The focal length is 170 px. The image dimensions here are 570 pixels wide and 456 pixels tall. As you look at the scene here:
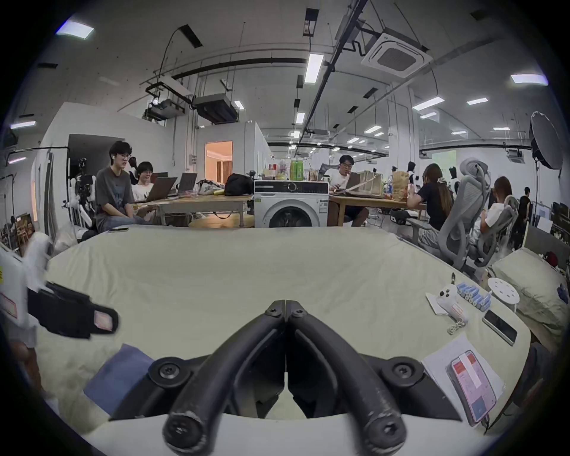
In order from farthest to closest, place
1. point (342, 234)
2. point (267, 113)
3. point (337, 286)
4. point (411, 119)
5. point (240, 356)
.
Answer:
1. point (267, 113)
2. point (411, 119)
3. point (342, 234)
4. point (337, 286)
5. point (240, 356)

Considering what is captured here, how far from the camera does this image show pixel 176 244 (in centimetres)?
68.6

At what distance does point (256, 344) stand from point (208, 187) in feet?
4.693

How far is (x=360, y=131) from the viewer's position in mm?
7134

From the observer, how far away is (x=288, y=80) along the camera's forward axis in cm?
510.4

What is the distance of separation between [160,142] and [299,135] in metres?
6.280

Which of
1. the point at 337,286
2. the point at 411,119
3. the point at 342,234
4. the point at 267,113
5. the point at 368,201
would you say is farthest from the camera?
the point at 267,113

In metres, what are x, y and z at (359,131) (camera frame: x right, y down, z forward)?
(3.799, -4.910, 7.152)

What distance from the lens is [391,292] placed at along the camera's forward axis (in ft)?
1.229

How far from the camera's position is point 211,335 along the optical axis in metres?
0.256

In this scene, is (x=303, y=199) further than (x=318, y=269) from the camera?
Yes

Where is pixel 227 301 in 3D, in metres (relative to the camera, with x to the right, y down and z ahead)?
(-0.134, 0.171, 0.355)

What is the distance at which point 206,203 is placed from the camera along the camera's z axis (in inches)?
46.10

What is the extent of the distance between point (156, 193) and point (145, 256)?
78.4 cm

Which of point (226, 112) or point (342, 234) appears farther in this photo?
point (226, 112)

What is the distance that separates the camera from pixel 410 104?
4.081 m

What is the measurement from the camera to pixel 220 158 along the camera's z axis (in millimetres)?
6289

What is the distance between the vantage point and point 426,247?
0.980 metres

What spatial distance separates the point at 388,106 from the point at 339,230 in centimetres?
711.4

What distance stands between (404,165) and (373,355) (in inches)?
265.80

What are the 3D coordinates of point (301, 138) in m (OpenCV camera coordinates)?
(0.809, -4.373, 7.505)

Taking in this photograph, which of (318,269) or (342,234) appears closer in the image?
(318,269)

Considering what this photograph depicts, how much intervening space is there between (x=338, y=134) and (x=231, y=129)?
5.376 meters
